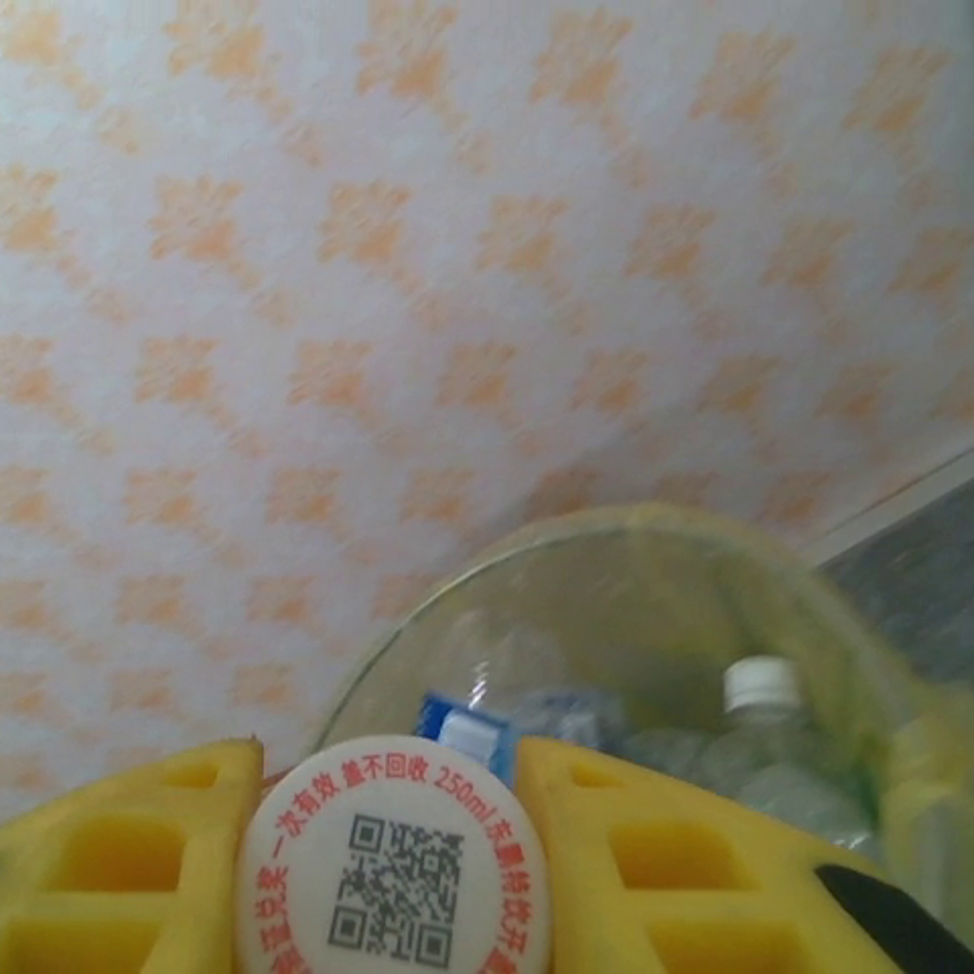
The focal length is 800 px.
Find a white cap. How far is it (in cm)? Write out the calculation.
Pixel: (388, 857)
Edges: (240, 855), (542, 855)
Apparent span = 542 - 240 = 302 px
True span: about 2.6 cm
Distance = focal length * true span / apparent span = 800 * 2.6 / 302 = 6.9 cm
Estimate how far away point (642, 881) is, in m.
0.072
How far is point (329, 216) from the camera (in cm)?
44.5
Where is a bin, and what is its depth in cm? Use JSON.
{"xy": [656, 593], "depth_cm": 37.2}
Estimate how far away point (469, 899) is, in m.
0.065
